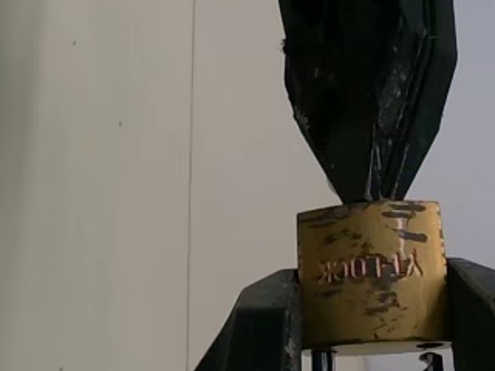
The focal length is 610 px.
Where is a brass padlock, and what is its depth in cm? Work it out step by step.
Pixel: (372, 268)
Edge pixels: (299, 276), (446, 272)
Apparent span = √((446 - 299)² + (276 - 272)²) = 147 px
Physical span ≈ 2.3 cm
Depth = focal length · physical span / apparent span = 610 · 2.3 / 147 = 9.5 cm
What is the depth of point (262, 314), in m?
0.080
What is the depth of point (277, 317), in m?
0.080
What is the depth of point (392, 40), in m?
0.102
